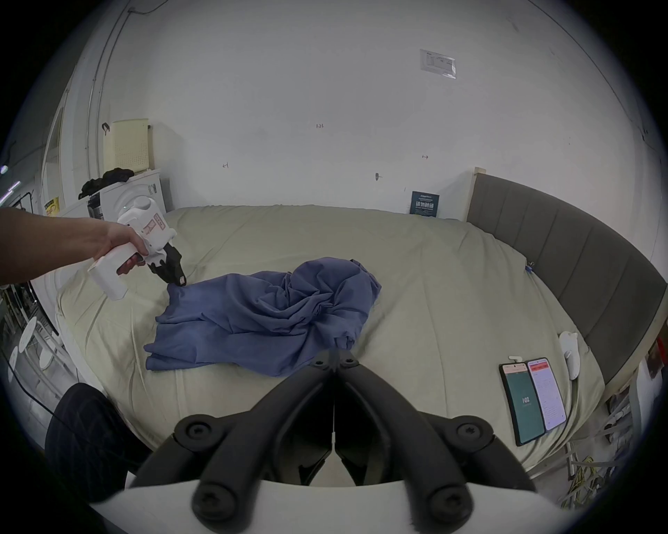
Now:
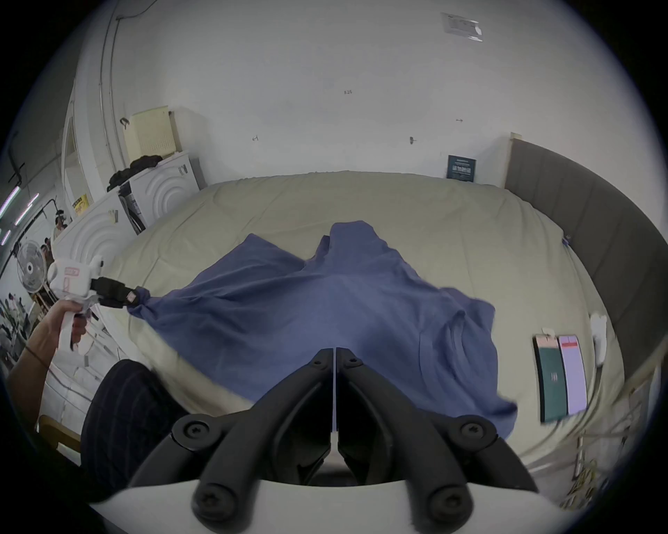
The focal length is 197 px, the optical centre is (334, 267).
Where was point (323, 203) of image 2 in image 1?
[285, 237]
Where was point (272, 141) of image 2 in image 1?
[242, 170]
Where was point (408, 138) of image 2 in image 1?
[374, 174]
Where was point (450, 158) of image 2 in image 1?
[414, 193]
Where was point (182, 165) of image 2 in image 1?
[152, 184]
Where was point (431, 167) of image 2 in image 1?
[395, 203]
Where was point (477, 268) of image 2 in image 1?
[440, 302]
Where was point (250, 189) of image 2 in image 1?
[215, 218]
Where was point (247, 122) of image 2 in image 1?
[220, 148]
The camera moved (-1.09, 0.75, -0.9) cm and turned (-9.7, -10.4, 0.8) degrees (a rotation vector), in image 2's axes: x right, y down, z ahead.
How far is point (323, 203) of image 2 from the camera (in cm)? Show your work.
Same point in image 1: (285, 237)
Lens distortion: small
Corrected for the turn = (285, 237) rotated by (9.7, 10.4, -0.8) degrees = (320, 203)
Disparity in x = 320 - 323 = -3 px, too small to triangulate
Depth ~ 66.8 cm
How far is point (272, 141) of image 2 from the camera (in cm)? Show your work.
Same point in image 1: (242, 170)
Lens distortion: too large to triangulate
Depth ~ 108.1 cm
